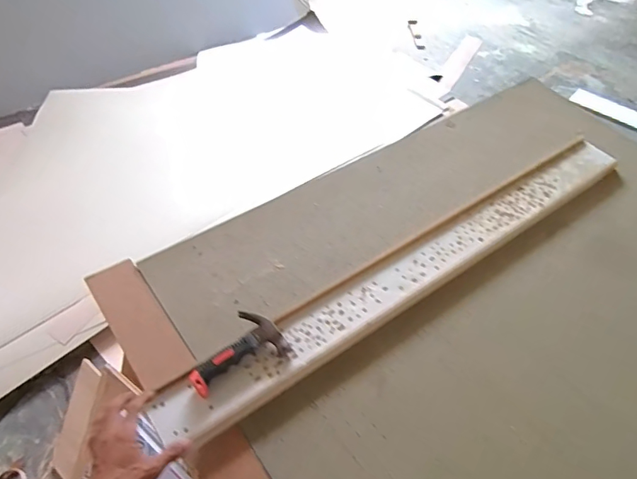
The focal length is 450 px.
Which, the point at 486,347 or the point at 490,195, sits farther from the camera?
the point at 490,195

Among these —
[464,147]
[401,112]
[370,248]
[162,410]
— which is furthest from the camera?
[401,112]

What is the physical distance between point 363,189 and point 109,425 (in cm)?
68.0

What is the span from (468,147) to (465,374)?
0.594 meters

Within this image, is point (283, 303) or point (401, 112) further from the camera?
point (401, 112)

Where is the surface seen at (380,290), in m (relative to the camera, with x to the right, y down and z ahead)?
(0.118, 0.097, 0.822)

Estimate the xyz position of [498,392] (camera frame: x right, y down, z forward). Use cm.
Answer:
(30.2, 25.7, 71.3)

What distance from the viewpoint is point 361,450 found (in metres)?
0.651

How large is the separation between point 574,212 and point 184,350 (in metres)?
0.868

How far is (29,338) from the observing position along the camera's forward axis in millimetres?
1558

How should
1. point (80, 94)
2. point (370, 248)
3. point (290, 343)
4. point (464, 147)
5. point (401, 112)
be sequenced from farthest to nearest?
point (401, 112) → point (80, 94) → point (464, 147) → point (370, 248) → point (290, 343)

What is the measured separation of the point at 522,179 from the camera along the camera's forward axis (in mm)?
1023

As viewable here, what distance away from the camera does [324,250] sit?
90.6cm

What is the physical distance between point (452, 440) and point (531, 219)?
1.702 feet

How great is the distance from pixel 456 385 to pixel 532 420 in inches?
5.38

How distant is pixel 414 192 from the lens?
100.9 cm

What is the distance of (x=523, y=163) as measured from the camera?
3.484 ft

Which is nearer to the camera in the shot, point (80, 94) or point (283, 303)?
point (283, 303)

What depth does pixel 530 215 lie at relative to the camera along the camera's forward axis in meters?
0.944

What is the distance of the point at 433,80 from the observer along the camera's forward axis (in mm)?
2728

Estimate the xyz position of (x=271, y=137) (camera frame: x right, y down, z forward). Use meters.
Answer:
(-0.265, -0.574, 2.673)

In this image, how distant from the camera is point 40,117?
2.294 metres

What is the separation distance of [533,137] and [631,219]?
30.9 cm
